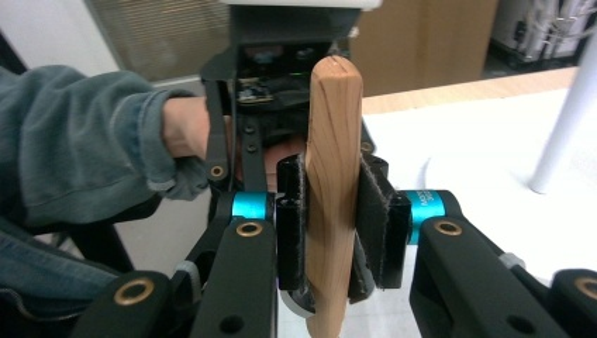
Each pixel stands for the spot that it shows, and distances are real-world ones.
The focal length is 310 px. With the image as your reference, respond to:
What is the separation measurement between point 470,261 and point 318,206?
0.041 meters

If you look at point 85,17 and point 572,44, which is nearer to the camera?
point 572,44

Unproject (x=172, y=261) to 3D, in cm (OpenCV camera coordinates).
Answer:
(-47.0, 34.6, 113.5)

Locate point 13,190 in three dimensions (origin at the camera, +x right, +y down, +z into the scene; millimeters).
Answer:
(-277, 22, 295)

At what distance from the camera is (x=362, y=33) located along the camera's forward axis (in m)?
1.694

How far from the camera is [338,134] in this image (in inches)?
3.22

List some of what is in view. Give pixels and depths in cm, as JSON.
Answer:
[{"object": "wooden handle", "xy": [335, 111], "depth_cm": 8.0}]

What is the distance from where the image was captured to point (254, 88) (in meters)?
0.160

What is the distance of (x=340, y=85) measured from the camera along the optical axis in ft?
0.255

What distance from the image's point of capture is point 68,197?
0.985 feet

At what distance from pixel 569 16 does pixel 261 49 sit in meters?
2.036

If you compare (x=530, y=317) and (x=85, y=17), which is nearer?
(x=530, y=317)

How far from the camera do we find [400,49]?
1.735 meters

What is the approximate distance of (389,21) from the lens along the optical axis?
1648 mm

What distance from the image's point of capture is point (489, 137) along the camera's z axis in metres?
0.368

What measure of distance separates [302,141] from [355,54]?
5.699 feet

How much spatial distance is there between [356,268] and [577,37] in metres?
2.076

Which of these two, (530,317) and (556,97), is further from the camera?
(556,97)
